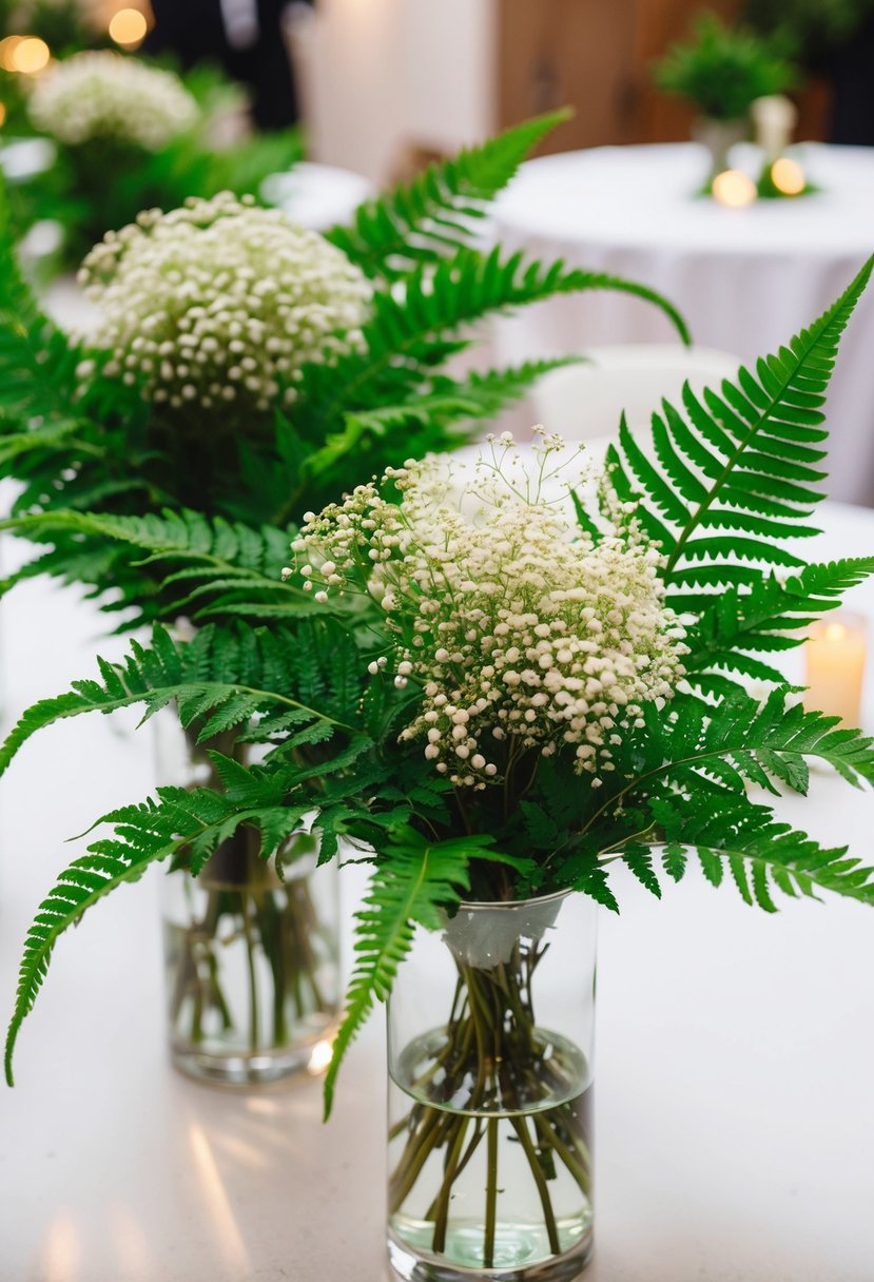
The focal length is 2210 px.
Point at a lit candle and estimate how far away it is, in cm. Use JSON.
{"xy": [836, 666], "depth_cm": 155.4}
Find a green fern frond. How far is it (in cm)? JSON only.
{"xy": [396, 924], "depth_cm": 94.9}
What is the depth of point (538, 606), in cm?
99.4
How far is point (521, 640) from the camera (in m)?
0.993
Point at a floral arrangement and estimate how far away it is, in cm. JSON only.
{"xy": [500, 615], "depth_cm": 98.8}
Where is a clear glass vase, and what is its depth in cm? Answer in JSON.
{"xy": [248, 950], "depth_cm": 127.0}
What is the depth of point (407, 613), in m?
1.031
